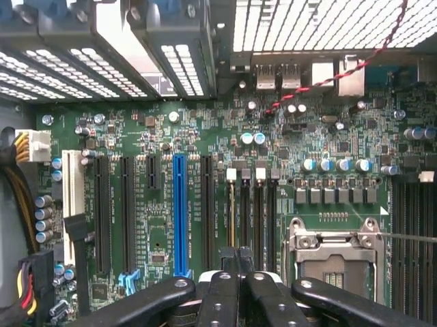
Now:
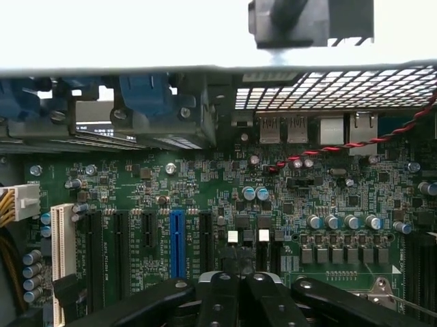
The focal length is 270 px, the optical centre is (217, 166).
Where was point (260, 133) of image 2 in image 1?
[257, 81]
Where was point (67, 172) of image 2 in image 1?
[76, 122]
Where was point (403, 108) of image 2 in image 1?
[388, 50]
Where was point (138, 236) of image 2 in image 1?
[143, 180]
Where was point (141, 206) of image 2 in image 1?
[145, 153]
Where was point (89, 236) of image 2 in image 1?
[97, 179]
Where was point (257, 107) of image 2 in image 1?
[254, 48]
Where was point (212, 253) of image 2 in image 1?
[212, 196]
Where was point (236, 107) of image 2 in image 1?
[234, 48]
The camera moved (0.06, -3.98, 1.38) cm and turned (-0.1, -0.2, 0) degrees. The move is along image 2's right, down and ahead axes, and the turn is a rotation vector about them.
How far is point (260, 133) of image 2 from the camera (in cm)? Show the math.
In image 1: (257, 81)
Lens distortion: small
Without the rotation = (257, 81) rotated by (0.1, 0.2, 0) degrees = (258, 80)
Shift in y = 80 - 133 = -53 px
Pixels from centre = 80 - 166 = -86 px
Depth = (focal length * move down - pixels from centre * move ahead) / shift = (270 * (-3.98) - (-86) * 1.38) / (-53) = (-1074.6 - (-118.68)) / (-53) = -955.92 / (-53) = 18.0 cm
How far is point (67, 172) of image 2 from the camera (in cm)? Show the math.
In image 1: (76, 122)
Lens distortion: small
Without the rotation = (76, 122) rotated by (0.1, 0.2, 0) degrees = (77, 122)
Shift in y = 122 - 172 = -50 px
Pixels from centre = 122 - 166 = -44 px
Depth = (focal length * move down - pixels from centre * move ahead) / shift = (270 * (-3.98) - (-44) * 1.38) / (-50) = (-1074.6 - (-60.72)) / (-50) = -1013.88 / (-50) = 20.3 cm
